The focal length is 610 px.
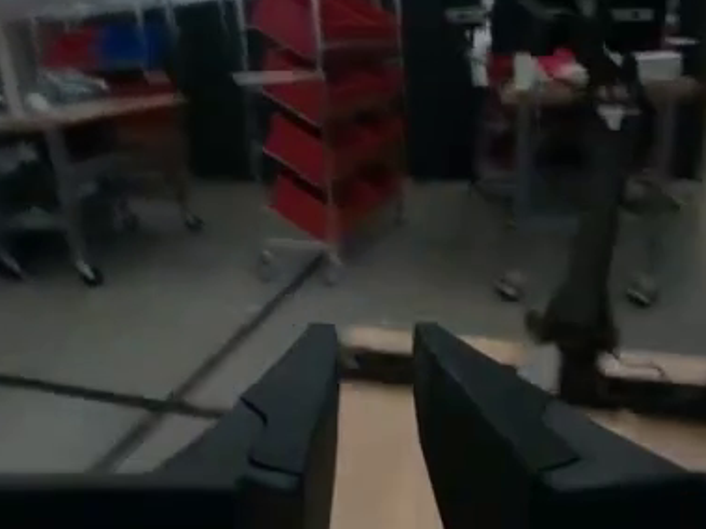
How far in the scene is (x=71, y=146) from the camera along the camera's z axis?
306.8cm

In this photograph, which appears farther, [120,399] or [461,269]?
[461,269]

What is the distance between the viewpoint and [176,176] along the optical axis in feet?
11.864

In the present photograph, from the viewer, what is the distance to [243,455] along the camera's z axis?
6.2 centimetres

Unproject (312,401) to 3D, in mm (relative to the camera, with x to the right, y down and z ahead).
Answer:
(-5, 17, 75)

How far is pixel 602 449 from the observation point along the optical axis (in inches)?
2.56

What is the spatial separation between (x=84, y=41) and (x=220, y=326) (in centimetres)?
241.1

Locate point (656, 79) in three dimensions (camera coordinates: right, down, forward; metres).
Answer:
(1.183, -0.725, 2.372)

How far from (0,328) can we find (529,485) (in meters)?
3.214

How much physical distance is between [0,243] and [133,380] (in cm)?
144.2

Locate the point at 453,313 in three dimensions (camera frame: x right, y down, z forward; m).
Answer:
(0.420, 0.206, 2.568)

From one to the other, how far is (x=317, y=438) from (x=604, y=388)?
2.885 feet

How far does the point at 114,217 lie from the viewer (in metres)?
3.793

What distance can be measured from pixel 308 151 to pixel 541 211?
147.3cm

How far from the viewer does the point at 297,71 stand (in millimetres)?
2559

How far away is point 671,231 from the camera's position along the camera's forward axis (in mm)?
3306

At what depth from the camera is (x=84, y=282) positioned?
322.7cm

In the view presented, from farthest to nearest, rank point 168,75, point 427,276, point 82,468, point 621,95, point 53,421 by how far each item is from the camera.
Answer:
point 168,75 → point 427,276 → point 53,421 → point 82,468 → point 621,95

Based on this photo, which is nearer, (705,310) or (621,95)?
(621,95)

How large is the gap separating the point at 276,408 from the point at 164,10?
4.447 m

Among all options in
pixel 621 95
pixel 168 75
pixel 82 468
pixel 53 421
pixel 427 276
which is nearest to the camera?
pixel 621 95

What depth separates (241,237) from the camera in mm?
3657

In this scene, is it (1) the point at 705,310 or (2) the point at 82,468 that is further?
(1) the point at 705,310
